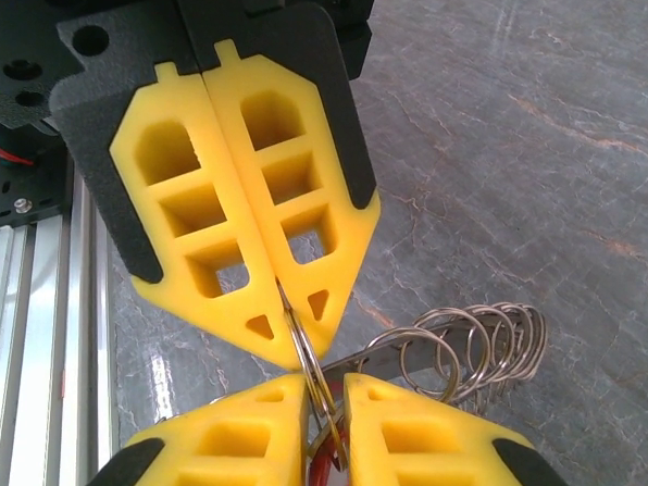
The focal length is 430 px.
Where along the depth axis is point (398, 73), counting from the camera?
17.5 inches
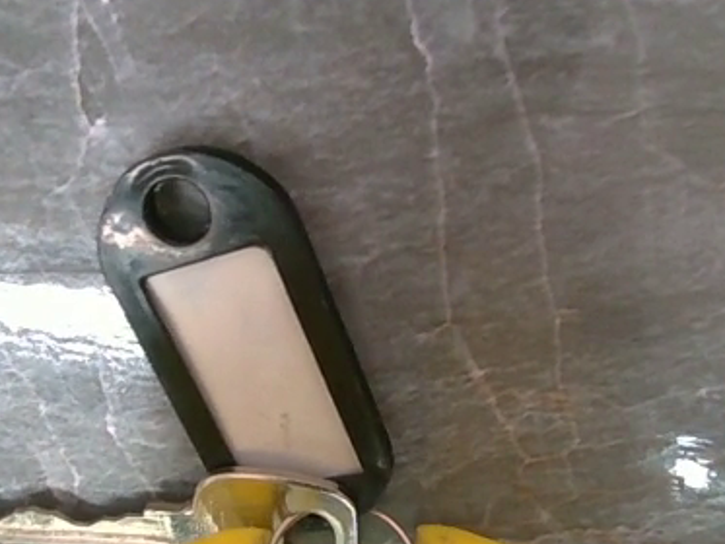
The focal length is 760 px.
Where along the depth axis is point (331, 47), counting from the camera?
2.9 inches
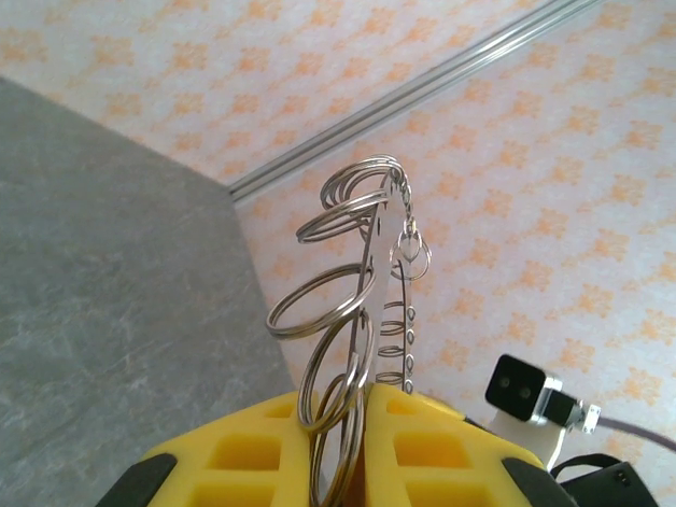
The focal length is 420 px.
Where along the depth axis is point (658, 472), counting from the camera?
25.0 inches
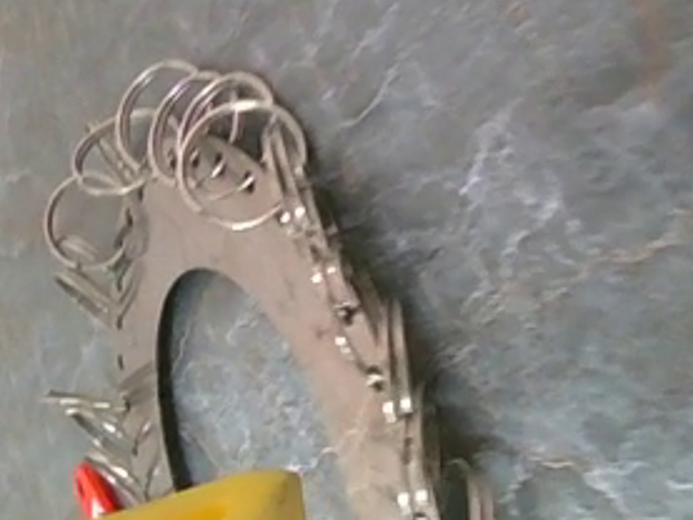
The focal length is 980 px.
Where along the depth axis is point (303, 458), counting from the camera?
7.8 inches
